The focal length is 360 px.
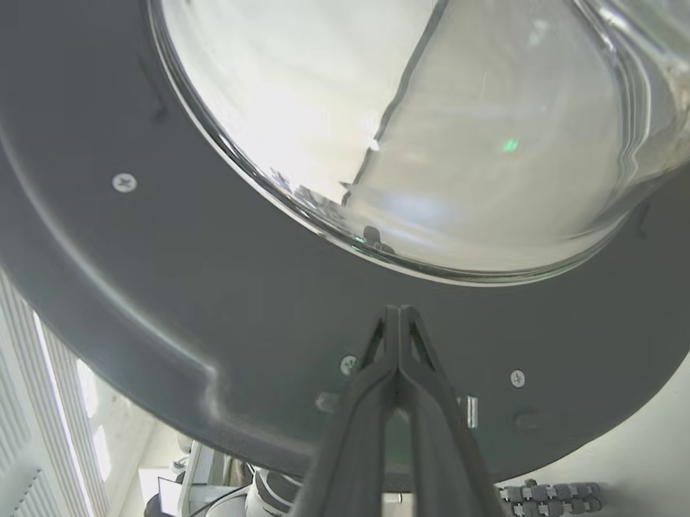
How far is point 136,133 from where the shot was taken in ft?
0.366

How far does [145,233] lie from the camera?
104mm

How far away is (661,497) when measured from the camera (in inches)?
16.07

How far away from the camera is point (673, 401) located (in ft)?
1.366

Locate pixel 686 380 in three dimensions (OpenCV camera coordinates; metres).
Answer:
(0.444, 0.160, 0.406)

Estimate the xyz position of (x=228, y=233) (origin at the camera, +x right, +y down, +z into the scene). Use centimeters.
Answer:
(-3.3, -0.7, 10.8)

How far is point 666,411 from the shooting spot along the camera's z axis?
42.4 centimetres

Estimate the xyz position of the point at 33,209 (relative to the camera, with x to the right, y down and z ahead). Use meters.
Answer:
(-0.082, -0.013, 0.100)

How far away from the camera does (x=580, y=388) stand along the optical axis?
114mm

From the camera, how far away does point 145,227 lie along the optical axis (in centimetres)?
10.3

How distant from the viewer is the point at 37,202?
0.100 meters

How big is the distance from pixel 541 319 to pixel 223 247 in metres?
0.106

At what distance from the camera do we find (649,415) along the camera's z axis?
17.57 inches
